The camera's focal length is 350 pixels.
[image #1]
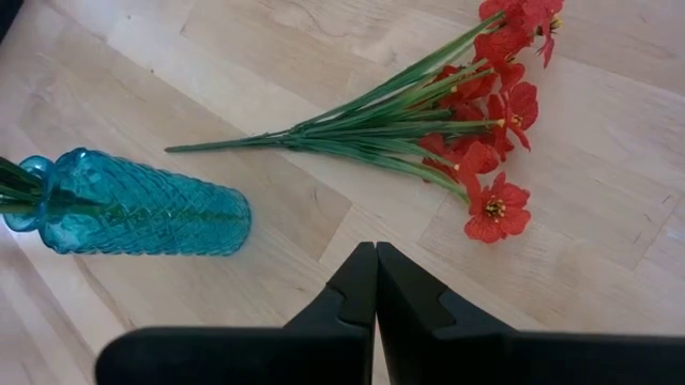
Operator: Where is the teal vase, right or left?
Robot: left
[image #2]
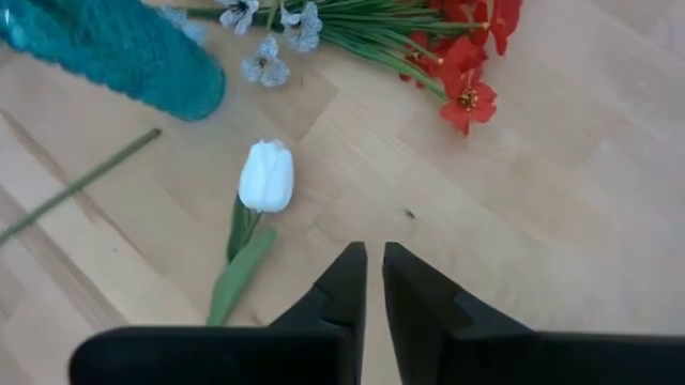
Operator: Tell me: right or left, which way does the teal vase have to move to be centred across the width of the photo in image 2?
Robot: right
